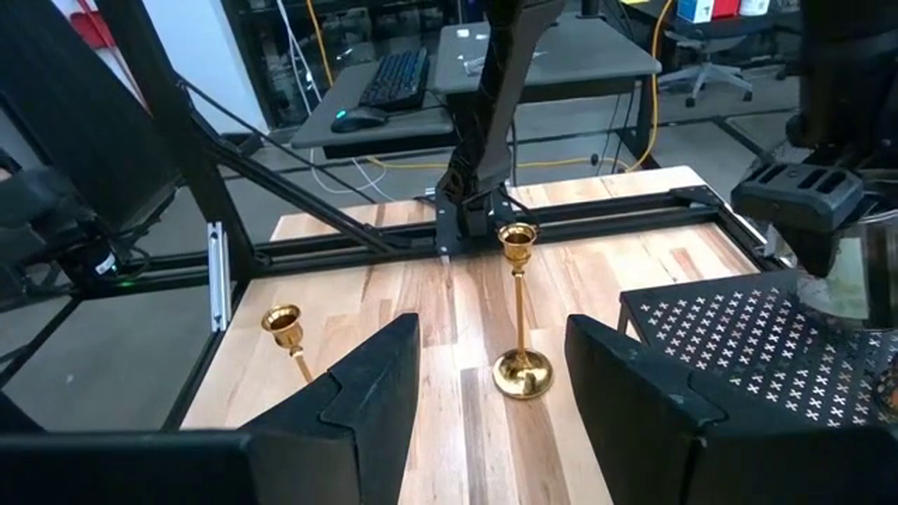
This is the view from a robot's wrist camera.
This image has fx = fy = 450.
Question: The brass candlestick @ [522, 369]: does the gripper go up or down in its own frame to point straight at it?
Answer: down

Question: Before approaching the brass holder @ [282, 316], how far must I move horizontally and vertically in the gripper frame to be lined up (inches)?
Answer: left: 6 / down: 5

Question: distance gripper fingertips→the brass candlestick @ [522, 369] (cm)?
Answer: 41

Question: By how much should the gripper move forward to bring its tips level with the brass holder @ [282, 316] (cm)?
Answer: 25

